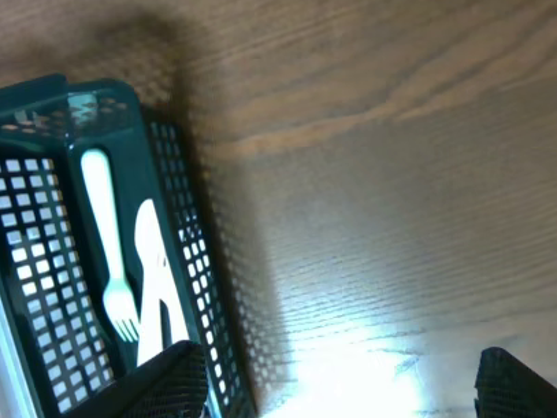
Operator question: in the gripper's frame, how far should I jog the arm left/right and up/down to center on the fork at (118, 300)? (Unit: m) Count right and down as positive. (-0.177, 0.137)
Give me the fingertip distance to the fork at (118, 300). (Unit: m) 0.314
